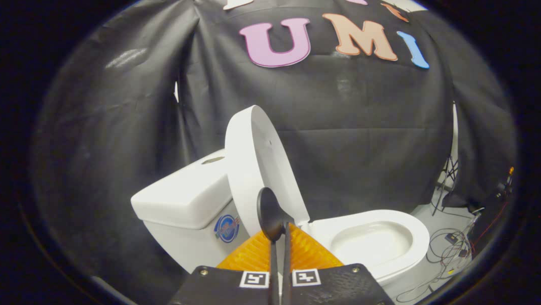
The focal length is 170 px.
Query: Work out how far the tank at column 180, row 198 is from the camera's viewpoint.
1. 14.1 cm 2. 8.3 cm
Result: 1
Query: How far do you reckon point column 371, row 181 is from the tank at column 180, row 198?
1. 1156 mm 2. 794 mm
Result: 2
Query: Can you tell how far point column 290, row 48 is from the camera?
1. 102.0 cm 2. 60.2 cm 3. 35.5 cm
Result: 2
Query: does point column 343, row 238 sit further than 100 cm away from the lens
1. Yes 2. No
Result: 2
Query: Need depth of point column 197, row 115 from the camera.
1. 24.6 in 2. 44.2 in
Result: 1
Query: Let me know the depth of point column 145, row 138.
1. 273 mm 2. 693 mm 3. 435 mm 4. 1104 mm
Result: 3
